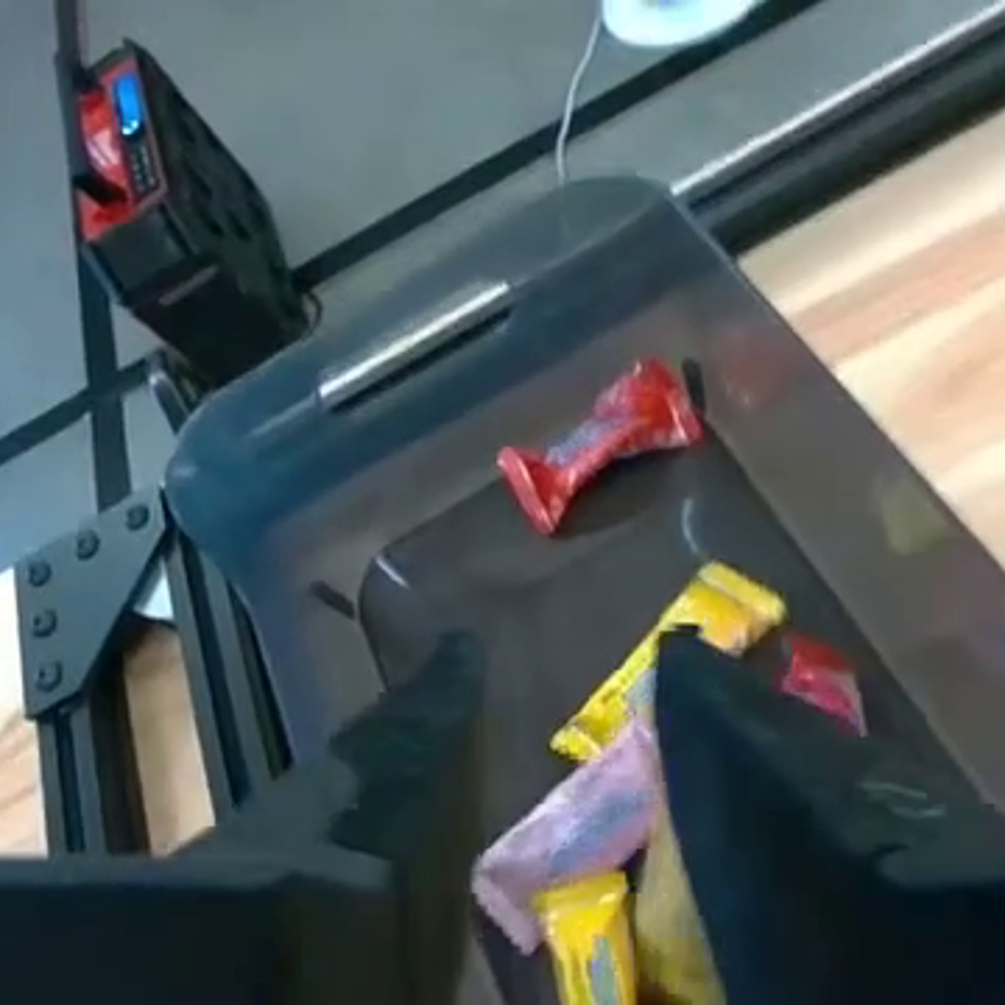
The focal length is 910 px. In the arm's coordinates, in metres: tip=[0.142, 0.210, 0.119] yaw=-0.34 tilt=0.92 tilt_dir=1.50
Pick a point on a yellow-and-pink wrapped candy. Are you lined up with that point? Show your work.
Yellow-and-pink wrapped candy: at (579, 841)
Spot straight below the gripper: (715, 847)
Offset right in the image ≈ -0.029 m
Offset up in the image ≈ 0.000 m
Image right, in the arm's axes = (cos(yaw), sin(yaw)) = (cos(-0.34), sin(-0.34)) = (0.943, -0.333)
Image up, in the arm's axes = (-sin(yaw), cos(yaw)) = (0.333, 0.943)
Move = offset right × image right + offset up × image up = -0.029 × (0.943, -0.333) + 0.000 × (0.333, 0.943) = (-0.027, 0.010) m
Target = tip + move = (0.142, 0.210) + (-0.027, 0.010) = (0.115, 0.220) m
Length of the move = √((-0.027)² + 0.010²) = 0.029 m
Lined up (within 0.02 m)? 0.029 ≥ 0.02, so no
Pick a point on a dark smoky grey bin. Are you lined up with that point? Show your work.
Dark smoky grey bin: at (428, 367)
Spot straight below the gripper: (715, 847)
Offset right in the image ≈ -0.053 m
Offset up in the image ≈ 0.117 m
Image right, in the arm's axes = (cos(yaw), sin(yaw)) = (cos(-0.34), sin(-0.34)) = (0.943, -0.333)
Image up, in the arm's axes = (-sin(yaw), cos(yaw)) = (0.333, 0.943)
Move = offset right × image right + offset up × image up = -0.053 × (0.943, -0.333) + 0.117 × (0.333, 0.943) = (-0.011, 0.128) m
Target = tip + move = (0.142, 0.210) + (-0.011, 0.128) = (0.131, 0.338) m
Length of the move = √((-0.011)² + 0.128²) = 0.128 m
Lined up (within 0.02 m)? 0.128 ≥ 0.02, so no
